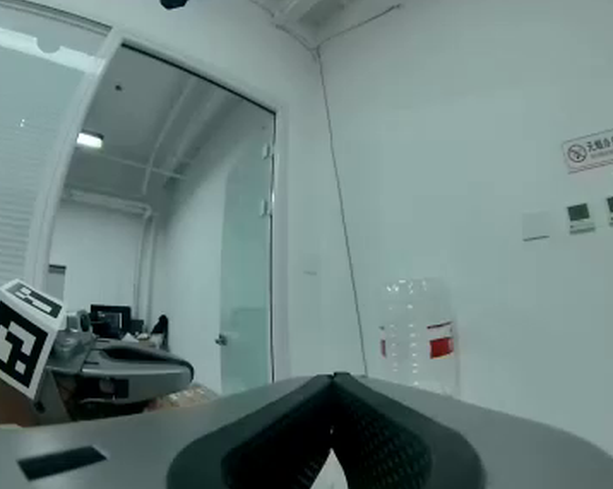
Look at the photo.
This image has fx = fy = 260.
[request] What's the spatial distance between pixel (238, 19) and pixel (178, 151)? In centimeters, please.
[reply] It comes to 229.4 centimeters.
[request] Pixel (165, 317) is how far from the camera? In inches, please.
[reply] 141.2 inches, roughly.
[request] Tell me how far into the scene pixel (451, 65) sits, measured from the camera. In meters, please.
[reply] It's about 0.975 meters away.
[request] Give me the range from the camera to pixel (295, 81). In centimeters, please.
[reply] About 157.2 centimeters.
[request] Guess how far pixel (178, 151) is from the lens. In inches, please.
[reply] Roughly 128.7 inches from the viewpoint.
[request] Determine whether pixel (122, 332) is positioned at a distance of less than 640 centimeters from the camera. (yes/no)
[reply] yes
